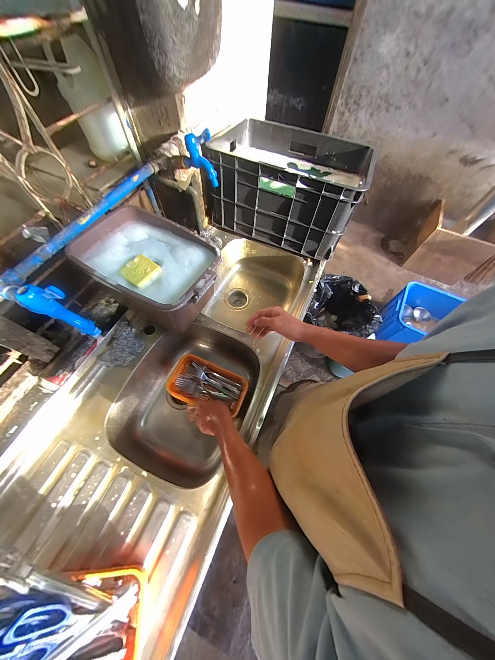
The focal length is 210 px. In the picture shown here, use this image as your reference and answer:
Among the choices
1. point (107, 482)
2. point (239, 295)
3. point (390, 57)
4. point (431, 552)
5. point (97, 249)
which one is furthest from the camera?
point (390, 57)

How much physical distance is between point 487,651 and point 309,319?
3.079 feet

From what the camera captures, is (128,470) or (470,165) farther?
(470,165)

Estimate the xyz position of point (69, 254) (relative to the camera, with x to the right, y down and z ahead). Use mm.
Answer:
(-410, -173, 491)

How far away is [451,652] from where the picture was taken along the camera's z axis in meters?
0.106

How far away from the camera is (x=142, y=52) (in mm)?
416

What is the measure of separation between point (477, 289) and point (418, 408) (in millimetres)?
2164

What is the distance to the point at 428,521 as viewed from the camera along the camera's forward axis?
0.142m

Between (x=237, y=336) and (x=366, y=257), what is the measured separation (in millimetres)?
1611

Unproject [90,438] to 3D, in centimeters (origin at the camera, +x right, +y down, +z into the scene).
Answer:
(-38.3, 26.3, 51.7)

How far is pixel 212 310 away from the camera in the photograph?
2.857ft

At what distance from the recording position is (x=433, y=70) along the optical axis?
1.163m

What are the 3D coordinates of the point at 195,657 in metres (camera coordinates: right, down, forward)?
(-0.207, 1.308, 0.850)

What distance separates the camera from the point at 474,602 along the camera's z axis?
10.8 cm

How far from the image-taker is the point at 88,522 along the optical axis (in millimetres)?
451

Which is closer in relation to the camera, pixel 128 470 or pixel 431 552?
pixel 431 552

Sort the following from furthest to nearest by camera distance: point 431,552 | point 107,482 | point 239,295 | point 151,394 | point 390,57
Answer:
point 390,57 → point 239,295 → point 151,394 → point 107,482 → point 431,552

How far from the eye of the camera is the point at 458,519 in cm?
13.1

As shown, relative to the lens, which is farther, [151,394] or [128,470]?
[151,394]

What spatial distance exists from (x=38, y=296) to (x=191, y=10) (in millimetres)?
641

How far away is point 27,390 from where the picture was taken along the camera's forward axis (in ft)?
1.827

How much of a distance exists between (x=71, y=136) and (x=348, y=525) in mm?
1185

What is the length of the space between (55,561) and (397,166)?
8.291ft
